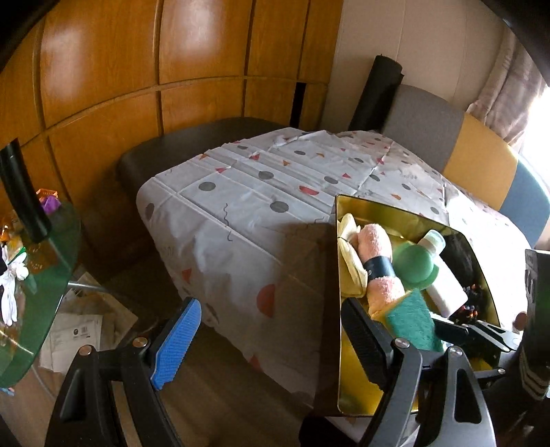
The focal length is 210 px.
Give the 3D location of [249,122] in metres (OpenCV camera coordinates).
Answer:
(-0.076, -0.434, 0.692)

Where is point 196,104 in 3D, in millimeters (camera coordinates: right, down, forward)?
(-268, -498, 624)

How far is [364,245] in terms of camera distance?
0.239 m

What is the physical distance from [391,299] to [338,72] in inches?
59.64

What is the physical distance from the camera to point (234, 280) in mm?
236

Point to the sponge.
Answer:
(412, 323)

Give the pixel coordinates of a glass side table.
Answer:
(31, 275)

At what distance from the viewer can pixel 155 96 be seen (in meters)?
0.487

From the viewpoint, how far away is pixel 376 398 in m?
0.146

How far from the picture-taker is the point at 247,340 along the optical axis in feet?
0.673

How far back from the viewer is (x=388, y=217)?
0.297 meters

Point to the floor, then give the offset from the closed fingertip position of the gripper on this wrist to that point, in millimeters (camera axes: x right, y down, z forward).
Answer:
(229, 395), offset (-126, 449, 390)

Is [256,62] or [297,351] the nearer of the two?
[297,351]

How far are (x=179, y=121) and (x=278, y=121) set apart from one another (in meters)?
0.587

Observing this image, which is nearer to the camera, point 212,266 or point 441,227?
point 212,266

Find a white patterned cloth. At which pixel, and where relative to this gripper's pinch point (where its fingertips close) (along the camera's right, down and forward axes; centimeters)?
[257,193], offset (-2.1, -11.6, 22.8)

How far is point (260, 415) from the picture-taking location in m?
0.484

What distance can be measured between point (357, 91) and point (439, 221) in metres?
1.175

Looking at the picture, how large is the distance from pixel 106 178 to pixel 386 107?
131.4 cm

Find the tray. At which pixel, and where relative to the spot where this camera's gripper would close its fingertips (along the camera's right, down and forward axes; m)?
(378, 210), offset (0.166, -0.081, 0.163)

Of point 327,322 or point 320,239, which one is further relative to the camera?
point 320,239

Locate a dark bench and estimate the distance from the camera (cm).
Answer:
(192, 141), 51.9 cm

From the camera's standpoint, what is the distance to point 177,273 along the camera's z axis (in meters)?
0.285
